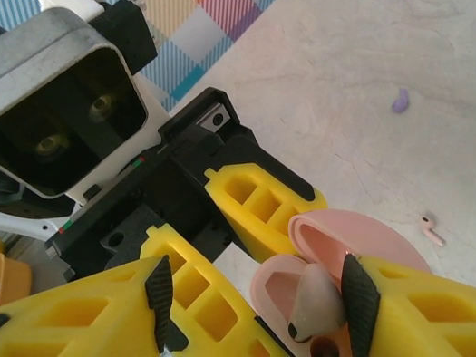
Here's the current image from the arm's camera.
(1) Which of the purple earbud at 402,101 or the raised lid could a straight wire from the camera reach using the shorter length?
Solution: the raised lid
(2) A point further along the ray from the pale pink earbud at 315,305 past the small pink earbud at 430,232 lies on which side of the small pink earbud at 430,232, left or right?
Solution: right
(3) When rendering a z-buffer whose values increase with distance from the camera, which has the smaller value, the small pink earbud at 430,232 or the raised lid?
Solution: the raised lid
(4) Is the strip of image to the left of the raised lid narrower than the strip to its right?
Solution: no
(5) If the aim is to nudge the pale pink earbud at 315,305 so it ends up further from the small pink earbud at 430,232, should the gripper contact the pale pink earbud at 315,305 on its left or right side from the camera's perspective?
Solution: right
(6) For a narrow frame that holds only half the photo, right or left, which half should go in so the raised lid is excluded?
Solution: left
